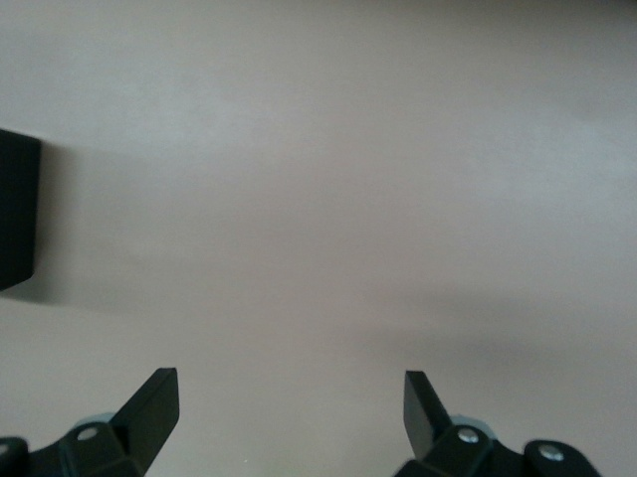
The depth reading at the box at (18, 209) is 54.3 cm.
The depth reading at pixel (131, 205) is 58.6 cm.
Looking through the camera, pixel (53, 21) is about 55.1 cm away.
